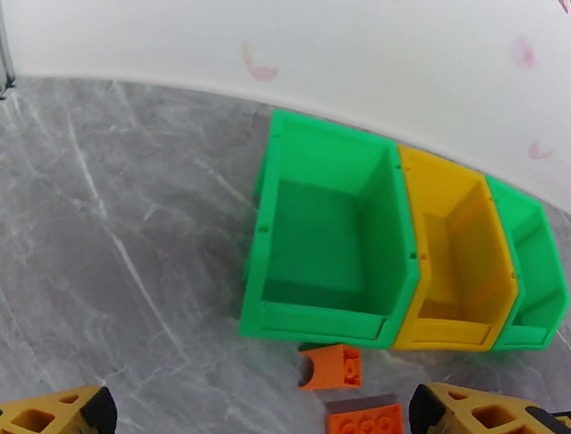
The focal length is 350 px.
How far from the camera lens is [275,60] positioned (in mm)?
397

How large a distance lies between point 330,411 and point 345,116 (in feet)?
1.21

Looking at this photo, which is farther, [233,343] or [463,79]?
[463,79]

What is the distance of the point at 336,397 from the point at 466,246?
8.37 inches

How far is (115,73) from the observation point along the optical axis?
39.9 cm

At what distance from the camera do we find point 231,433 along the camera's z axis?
211 millimetres

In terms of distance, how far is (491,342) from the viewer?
263 mm

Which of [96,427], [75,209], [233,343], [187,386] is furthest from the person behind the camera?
[75,209]

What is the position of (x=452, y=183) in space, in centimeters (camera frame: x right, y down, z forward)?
(18.1, -3.8, 33.7)

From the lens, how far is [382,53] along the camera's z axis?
14.83 inches

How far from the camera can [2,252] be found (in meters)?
0.23

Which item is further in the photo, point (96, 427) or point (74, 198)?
point (74, 198)

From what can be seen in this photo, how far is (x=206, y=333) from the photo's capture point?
249 millimetres

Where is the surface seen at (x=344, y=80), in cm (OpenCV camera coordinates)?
(7.9, -17.7, 41.5)

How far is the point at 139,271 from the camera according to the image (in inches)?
10.32

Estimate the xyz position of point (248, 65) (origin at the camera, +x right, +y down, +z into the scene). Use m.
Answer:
(-0.045, -0.194, 0.404)

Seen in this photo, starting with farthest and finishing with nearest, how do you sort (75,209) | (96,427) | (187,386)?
(75,209) → (187,386) → (96,427)

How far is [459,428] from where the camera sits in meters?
0.06

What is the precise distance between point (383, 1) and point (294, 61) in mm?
139

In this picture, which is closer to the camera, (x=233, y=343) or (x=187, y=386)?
(x=187, y=386)

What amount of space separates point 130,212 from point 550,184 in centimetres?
70.7

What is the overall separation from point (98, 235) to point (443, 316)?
337mm

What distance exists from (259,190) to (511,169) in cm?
46.2
